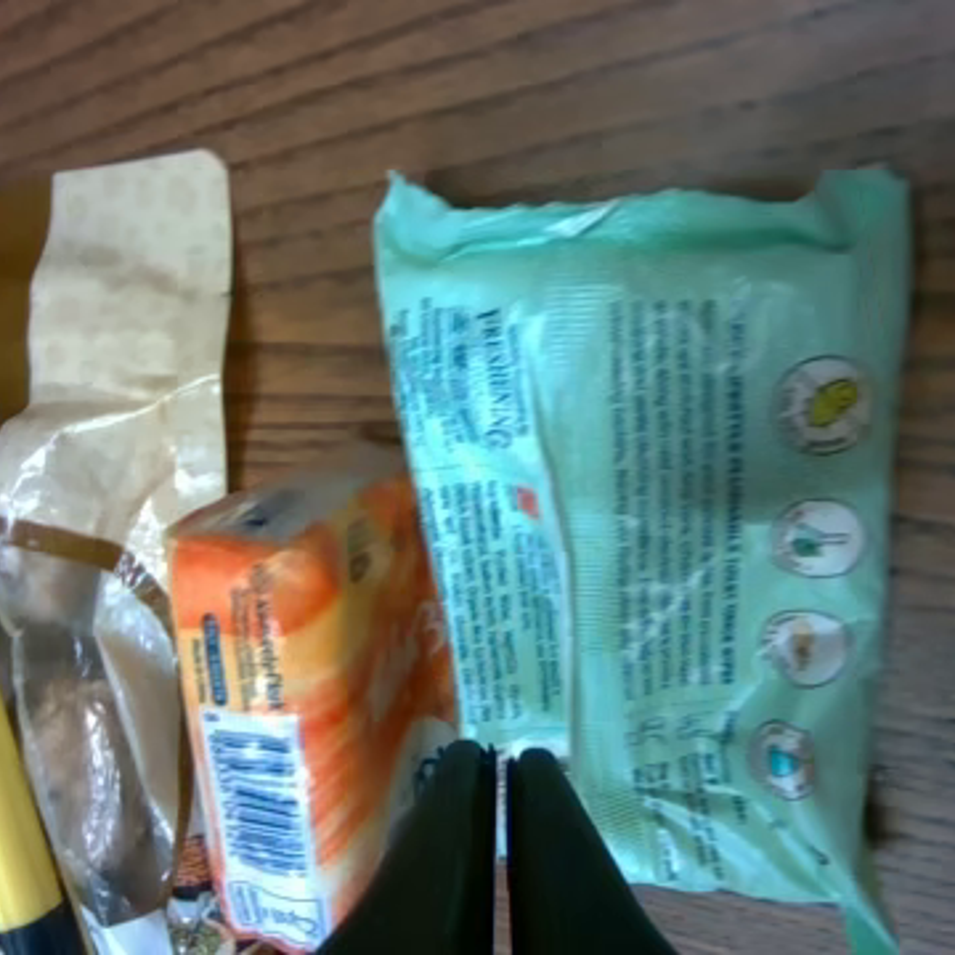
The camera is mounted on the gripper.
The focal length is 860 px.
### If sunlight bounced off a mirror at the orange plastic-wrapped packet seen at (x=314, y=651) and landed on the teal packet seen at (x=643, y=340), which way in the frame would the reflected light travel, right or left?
Right

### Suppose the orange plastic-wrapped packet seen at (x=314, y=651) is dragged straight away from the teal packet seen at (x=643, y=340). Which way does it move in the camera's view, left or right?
Left

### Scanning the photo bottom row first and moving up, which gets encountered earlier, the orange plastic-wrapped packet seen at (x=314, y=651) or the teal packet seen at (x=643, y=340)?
The orange plastic-wrapped packet

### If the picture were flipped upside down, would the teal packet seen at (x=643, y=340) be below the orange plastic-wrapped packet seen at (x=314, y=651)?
Yes

